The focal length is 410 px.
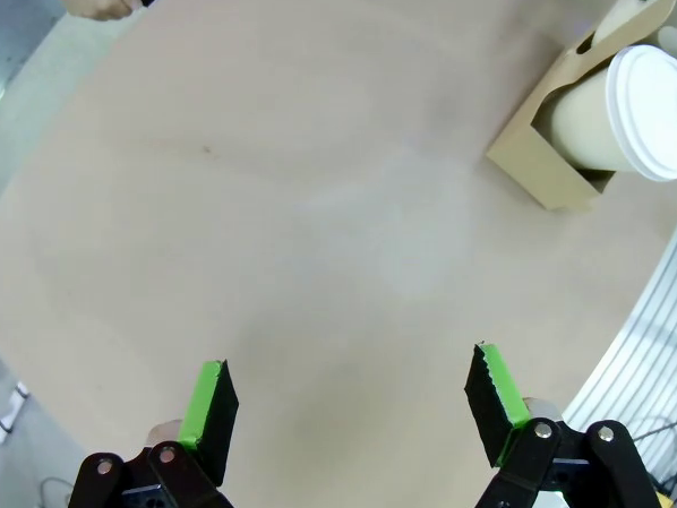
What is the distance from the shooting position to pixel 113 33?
1224 millimetres

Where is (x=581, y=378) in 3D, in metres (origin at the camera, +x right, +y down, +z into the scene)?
(0.252, 0.127, 0.360)

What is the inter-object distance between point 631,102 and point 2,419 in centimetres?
201.8

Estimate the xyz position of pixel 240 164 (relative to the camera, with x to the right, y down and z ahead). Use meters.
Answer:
(-0.087, -0.080, 0.352)

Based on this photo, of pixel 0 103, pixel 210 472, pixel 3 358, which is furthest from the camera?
pixel 0 103

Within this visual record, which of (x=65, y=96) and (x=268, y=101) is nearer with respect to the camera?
(x=268, y=101)

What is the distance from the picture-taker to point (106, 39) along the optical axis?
4.017 feet

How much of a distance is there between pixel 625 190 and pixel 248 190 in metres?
0.39

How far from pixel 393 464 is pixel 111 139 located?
415mm

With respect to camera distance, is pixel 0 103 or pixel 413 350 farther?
pixel 0 103

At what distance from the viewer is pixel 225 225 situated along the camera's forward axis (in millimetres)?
351

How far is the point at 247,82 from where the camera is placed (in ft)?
1.16

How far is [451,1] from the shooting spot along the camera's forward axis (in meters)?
0.36

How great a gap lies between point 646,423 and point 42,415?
184.4cm

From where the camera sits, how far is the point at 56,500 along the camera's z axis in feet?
3.95

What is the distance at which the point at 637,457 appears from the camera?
74 mm

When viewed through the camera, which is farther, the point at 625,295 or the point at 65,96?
the point at 65,96

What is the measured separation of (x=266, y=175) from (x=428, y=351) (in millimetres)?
212

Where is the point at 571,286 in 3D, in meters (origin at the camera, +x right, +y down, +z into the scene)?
(0.230, 0.031, 0.361)

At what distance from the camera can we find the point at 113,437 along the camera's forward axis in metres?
0.34

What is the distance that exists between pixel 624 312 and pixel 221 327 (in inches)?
16.16

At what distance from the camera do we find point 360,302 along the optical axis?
0.35m

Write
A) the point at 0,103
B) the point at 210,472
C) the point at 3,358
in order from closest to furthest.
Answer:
the point at 210,472 < the point at 3,358 < the point at 0,103
